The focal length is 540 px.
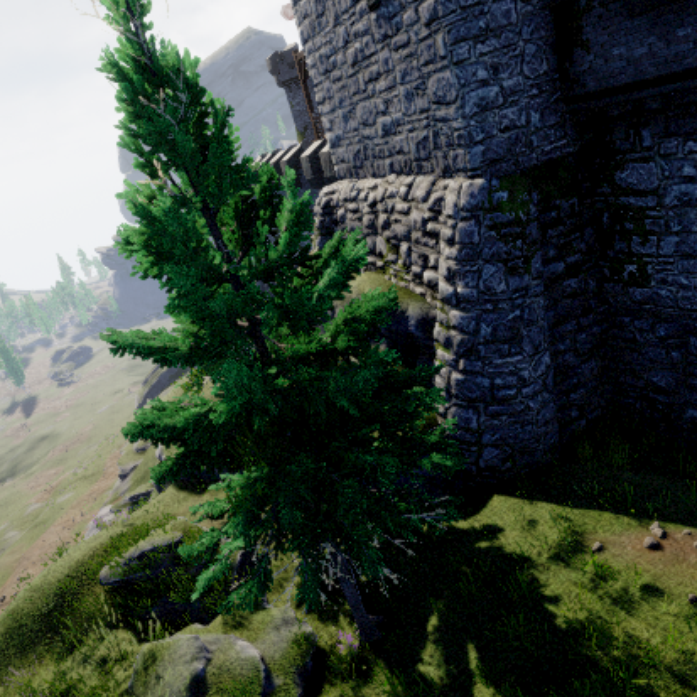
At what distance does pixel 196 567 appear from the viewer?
14.9m

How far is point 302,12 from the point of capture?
65.4 ft

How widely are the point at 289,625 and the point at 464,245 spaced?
1045 centimetres

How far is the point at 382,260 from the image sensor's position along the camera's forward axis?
63.2ft

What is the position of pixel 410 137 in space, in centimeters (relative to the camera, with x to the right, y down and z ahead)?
(182, -625, 1661)

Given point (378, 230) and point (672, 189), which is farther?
point (378, 230)

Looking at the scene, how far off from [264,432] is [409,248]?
1060cm

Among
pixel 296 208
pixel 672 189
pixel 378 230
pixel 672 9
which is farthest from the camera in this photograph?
pixel 378 230

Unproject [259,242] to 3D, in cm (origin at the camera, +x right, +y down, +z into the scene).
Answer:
(-138, -159, 826)

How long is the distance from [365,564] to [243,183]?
596 centimetres

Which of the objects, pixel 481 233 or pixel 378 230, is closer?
pixel 481 233

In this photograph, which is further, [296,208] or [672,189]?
[672,189]

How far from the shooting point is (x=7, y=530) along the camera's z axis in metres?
53.5

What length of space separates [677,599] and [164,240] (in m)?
10.9

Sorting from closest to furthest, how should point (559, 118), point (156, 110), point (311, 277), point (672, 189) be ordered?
point (156, 110), point (311, 277), point (672, 189), point (559, 118)

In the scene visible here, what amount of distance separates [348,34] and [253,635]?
57.6 feet

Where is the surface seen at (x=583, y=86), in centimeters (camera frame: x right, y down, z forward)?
(583, -650, 1417)

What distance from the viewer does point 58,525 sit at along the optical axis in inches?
1805

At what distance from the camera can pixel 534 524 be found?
13.1 m

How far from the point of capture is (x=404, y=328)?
54.9 ft

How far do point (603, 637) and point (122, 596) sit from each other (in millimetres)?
12875

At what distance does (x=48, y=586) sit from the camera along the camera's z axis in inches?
620

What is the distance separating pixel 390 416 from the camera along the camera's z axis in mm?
8685
